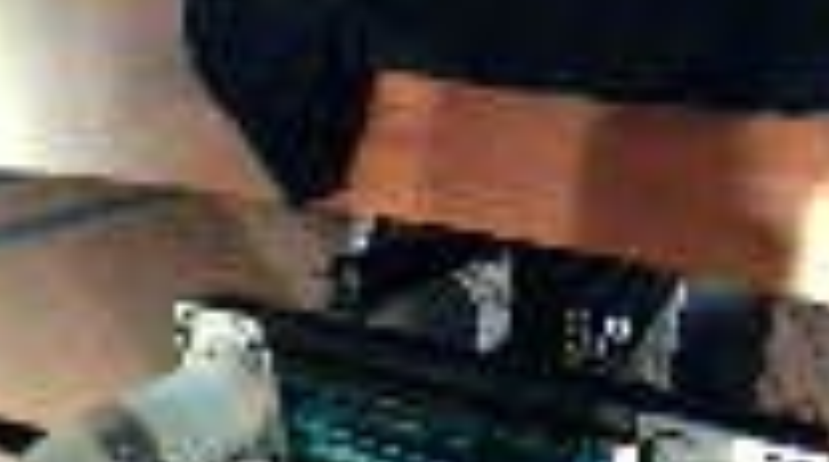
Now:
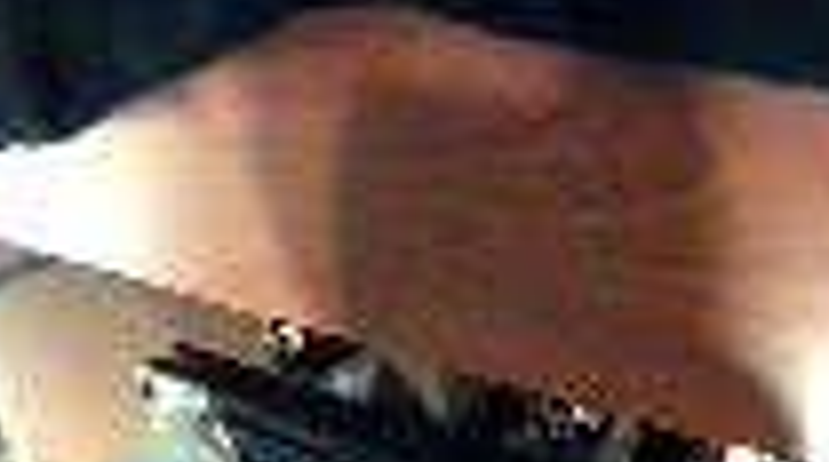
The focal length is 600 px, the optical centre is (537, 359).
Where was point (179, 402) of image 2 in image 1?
[224, 331]
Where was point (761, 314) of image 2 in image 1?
[783, 195]
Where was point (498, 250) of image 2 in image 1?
[617, 157]
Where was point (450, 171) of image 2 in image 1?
[591, 104]
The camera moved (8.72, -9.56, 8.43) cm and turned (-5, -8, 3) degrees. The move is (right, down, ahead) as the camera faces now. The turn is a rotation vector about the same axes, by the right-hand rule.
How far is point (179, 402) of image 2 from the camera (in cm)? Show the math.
In image 1: (224, 331)
Lens distortion: too large to triangulate
Estimated depth ≈ 48.0 cm
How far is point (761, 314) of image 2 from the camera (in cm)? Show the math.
In image 1: (783, 195)
Lens distortion: too large to triangulate
Estimated depth ≈ 16.0 cm
